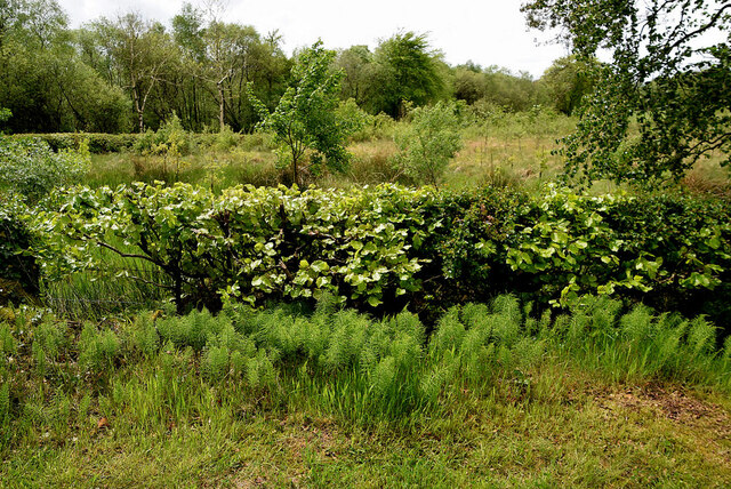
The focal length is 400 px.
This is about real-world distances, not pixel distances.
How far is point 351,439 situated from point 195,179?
31.9 feet

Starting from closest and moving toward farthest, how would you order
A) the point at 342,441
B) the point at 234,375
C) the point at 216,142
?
the point at 342,441 < the point at 234,375 < the point at 216,142

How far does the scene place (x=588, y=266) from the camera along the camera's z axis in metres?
3.65

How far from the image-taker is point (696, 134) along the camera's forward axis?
180 inches

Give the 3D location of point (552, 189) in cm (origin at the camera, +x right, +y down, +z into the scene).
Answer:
(177, -52, 378)

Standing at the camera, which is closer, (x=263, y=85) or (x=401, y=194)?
(x=401, y=194)

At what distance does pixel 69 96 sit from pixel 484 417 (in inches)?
1375

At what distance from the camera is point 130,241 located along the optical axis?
11.7 ft

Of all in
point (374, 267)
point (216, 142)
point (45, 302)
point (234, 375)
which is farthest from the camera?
point (216, 142)

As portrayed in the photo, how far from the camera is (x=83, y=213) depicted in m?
3.71

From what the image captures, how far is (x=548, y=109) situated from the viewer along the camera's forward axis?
15797 mm

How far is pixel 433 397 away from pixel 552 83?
32146mm

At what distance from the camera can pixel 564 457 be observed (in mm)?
2109

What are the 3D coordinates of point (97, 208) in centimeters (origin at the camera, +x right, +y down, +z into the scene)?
(-243, -33, 363)

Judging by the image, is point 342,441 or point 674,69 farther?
point 674,69

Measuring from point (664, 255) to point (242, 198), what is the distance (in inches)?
153

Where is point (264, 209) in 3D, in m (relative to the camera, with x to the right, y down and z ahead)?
(-0.93, -0.32, 3.69)

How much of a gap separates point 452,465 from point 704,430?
5.24 feet

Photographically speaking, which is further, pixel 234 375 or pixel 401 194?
pixel 401 194

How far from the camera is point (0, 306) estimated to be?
3.75 meters

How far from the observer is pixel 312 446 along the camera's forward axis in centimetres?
216

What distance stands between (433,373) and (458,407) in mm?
241

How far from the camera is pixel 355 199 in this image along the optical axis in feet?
12.5
